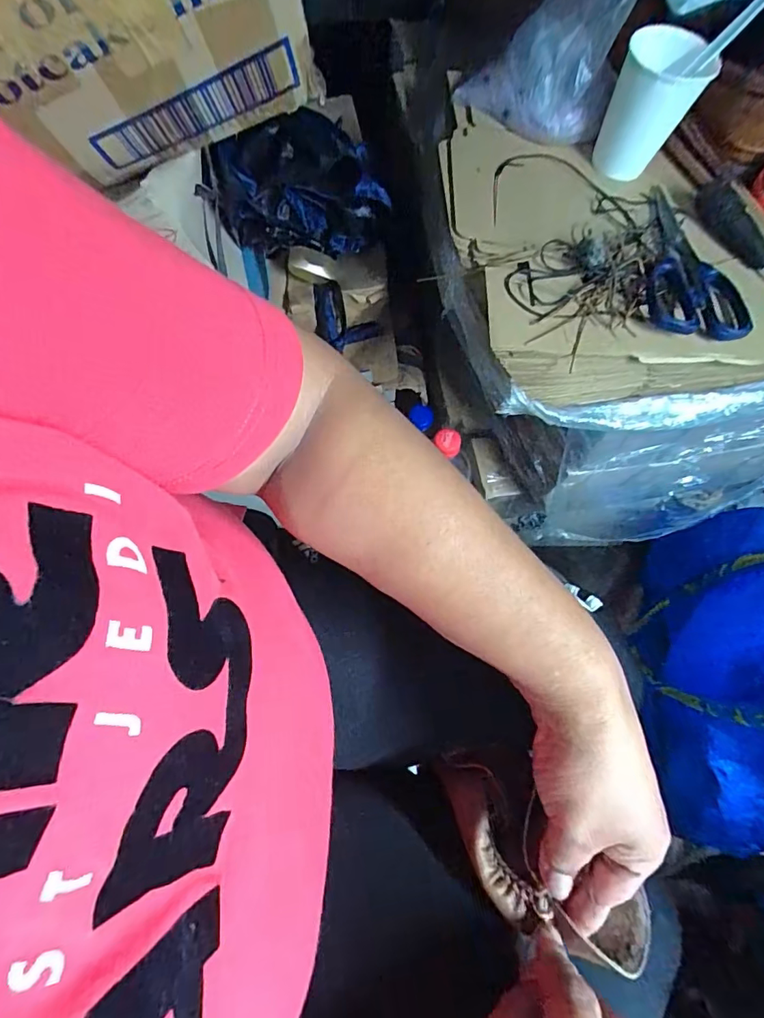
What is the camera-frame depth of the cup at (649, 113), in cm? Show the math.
Edge pixels: (695, 33), (592, 167)
Physical size across the view ≈ 14.4 cm
Apparent size = √((695 − 592)² + (167 − 33)²) = 169 px
Focal length ≈ 490 px
Distance = focal length × physical size ÷ apparent size = 490 × 14.4 ÷ 169 = 41.8 cm
